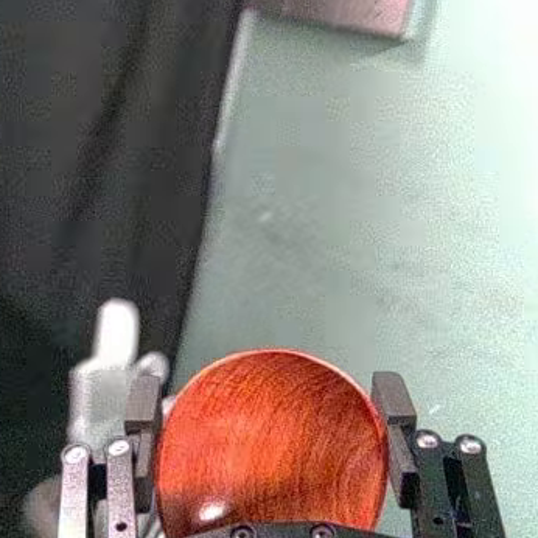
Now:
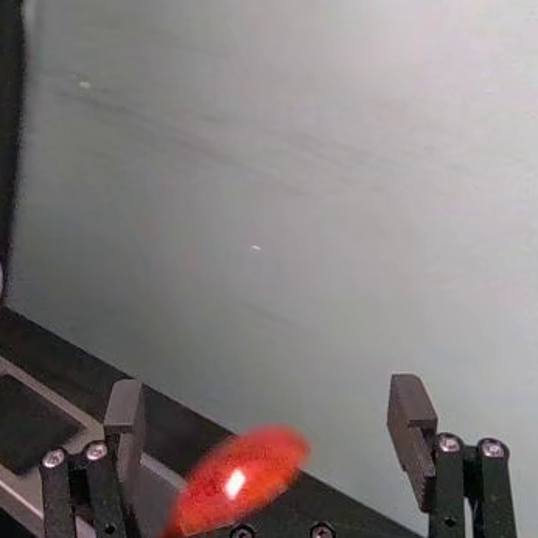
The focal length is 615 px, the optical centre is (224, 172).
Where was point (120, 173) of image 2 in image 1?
[293, 309]
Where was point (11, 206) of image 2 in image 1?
[181, 327]
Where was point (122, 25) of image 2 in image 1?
[307, 162]
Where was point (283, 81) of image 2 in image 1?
[479, 233]
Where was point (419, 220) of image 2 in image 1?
out of view
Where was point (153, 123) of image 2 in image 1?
[332, 262]
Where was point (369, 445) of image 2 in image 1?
out of view
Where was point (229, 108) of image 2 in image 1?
[415, 255]
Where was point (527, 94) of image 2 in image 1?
out of view
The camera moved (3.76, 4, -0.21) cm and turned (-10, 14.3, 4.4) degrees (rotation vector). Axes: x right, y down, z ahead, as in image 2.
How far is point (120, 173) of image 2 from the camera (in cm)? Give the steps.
In image 1: (293, 309)
Lens distortion: small
Corrected for the turn = (293, 309) rotated by (10, -14.3, -4.4) degrees = (145, 200)
Disparity in y = 200 - 173 = 27 px
Pixels from centre = 200 - 172 = 28 px
Depth = (focal length * move down - pixels from centre * move ahead) / disparity = (615 * 4 - 28 * (-0.21)) / 27 = (2460 - (-5.88)) / 27 = 2465.88 / 27 = 91.3 cm
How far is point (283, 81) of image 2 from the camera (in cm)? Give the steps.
In image 1: (479, 233)
Lens distortion: small
Corrected for the turn = (479, 233) rotated by (10, -14.3, -4.4) degrees = (312, 112)
Disparity in y = 112 - 81 = 31 px
Pixels from centre = 112 - 172 = -60 px
Depth = (focal length * move down - pixels from centre * move ahead) / disparity = (615 * 4 - (-60) * (-0.21)) / 31 = (2460 - 12.6) / 31 = 2447.4 / 31 = 78.9 cm
